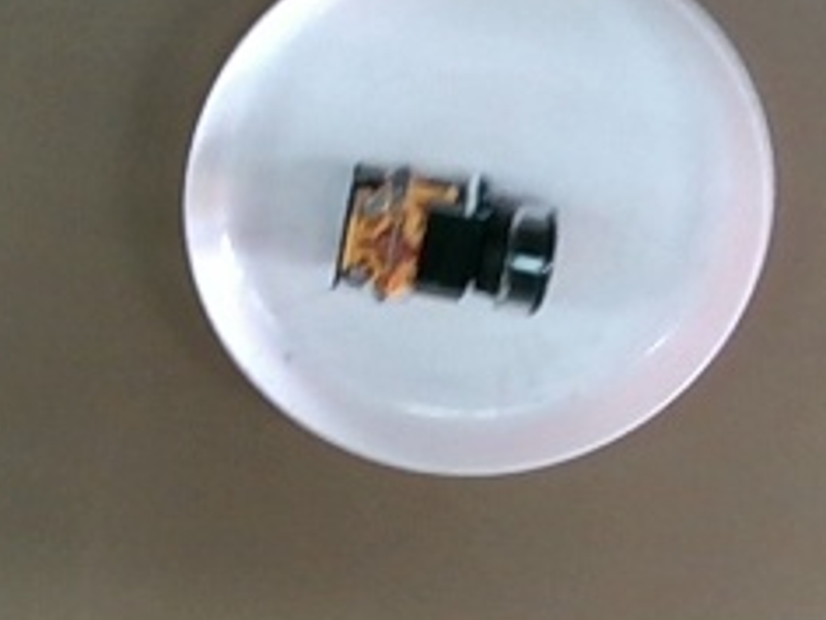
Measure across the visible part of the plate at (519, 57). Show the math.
Physical size: about 18.4 cm
Edges: (187, 197), (771, 197)
Size in pixels = 771 - 187 = 584 px
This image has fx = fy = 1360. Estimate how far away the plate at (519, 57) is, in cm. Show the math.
Depth = focal length * physical size / size in pixels = 1360 * 18.4 / 584 = 42.8 cm
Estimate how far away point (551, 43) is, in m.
0.41
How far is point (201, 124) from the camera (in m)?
0.40
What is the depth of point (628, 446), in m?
0.49
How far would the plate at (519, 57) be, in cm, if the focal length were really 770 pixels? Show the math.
Depth = focal length * physical size / size in pixels = 770 * 18.4 / 584 = 24.3 cm
